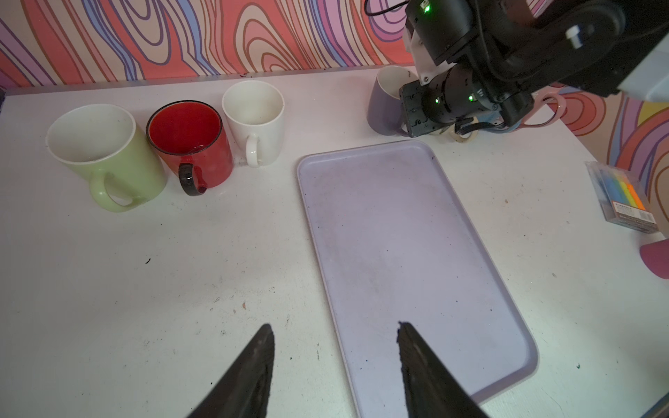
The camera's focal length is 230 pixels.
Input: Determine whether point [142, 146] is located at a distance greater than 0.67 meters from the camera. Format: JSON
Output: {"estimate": false}
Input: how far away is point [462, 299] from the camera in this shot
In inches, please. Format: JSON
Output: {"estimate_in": 13.7}
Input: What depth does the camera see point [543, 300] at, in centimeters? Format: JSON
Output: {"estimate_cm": 37.2}
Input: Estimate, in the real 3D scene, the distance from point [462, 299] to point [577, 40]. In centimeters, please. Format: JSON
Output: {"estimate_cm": 30.6}
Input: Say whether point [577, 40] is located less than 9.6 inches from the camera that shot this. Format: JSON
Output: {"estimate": true}
